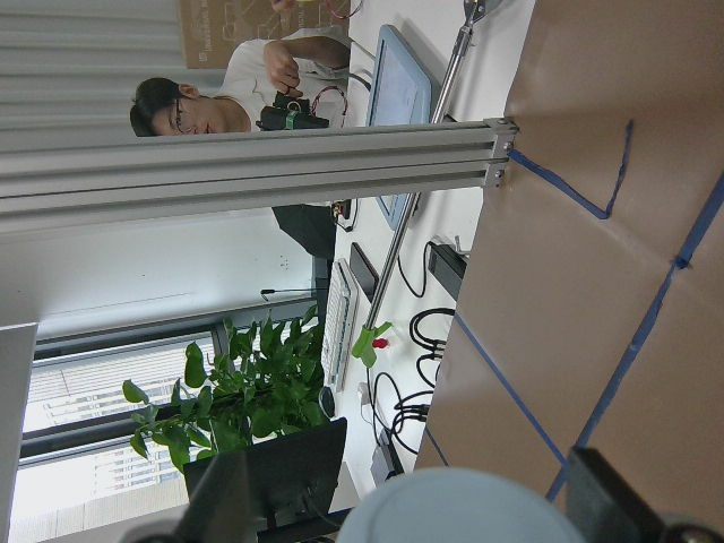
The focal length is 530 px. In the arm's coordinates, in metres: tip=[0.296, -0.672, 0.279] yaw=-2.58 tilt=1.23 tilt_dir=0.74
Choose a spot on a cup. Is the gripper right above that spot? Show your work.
Cup: at (453, 509)
Where the gripper would land: right of the image
Error right in the image: about 0.042 m, ignoring height (the point only appears left of the landing spot because of the viewpoint)
Error up in the image: about 0.017 m
Image right, in the arm's axes = (cos(yaw), sin(yaw)) = (cos(-2.58), sin(-2.58)) = (-0.846, -0.533)
Image up, in the arm's axes = (-sin(yaw), cos(yaw)) = (0.533, -0.846)
Move = error right * image right + error up * image up = 0.042 * (-0.846, -0.533) + 0.017 * (0.533, -0.846) = (-0.026, -0.037) m
Goal = tip + move = (0.296, -0.672) + (-0.026, -0.037) = (0.270, -0.709) m
Distance to move = sqrt((-0.026)^2 + (-0.037)^2) = 0.045 m
Lined up (within 0.02 m)? 0.045 >= 0.02, so no
